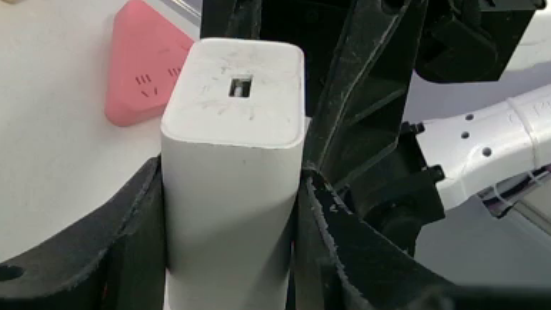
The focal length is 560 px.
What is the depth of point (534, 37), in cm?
32.4
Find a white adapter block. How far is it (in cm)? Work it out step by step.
Position in the image: (234, 117)
Edges: (164, 176), (297, 185)
Size in pixels = sqrt((297 - 164)**2 + (185 - 176)**2) = 133 px
Real size ~ 2.9 cm
Depth = focal length * real size / size in pixels = 560 * 2.9 / 133 = 12.2 cm
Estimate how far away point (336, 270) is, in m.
0.077
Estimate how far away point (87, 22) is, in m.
0.579
